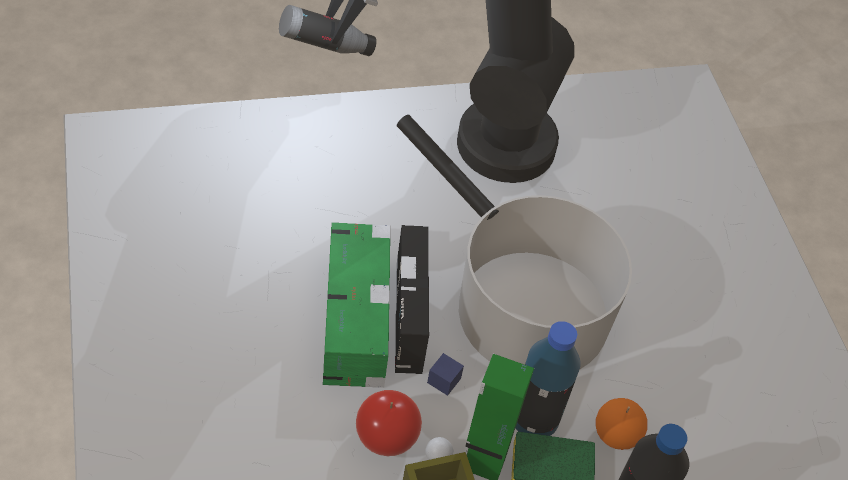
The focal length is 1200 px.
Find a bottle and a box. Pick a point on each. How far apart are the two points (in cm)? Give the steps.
Bottle: at (323, 32), depth ≈ 164.9 cm
Box: at (496, 415), depth ≈ 127.0 cm
Gap across the image ≈ 51.9 cm
Depth gap = 164.9 − 127.0 = 37.9 cm
Total distance = √(gap across the image² + depth gap²) = √(51.9² + 37.9²) = 64.3 cm
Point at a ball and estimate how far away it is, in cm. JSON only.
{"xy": [438, 448], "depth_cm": 136.3}
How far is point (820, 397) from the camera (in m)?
1.493
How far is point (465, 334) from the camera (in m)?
1.499
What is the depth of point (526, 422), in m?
1.396
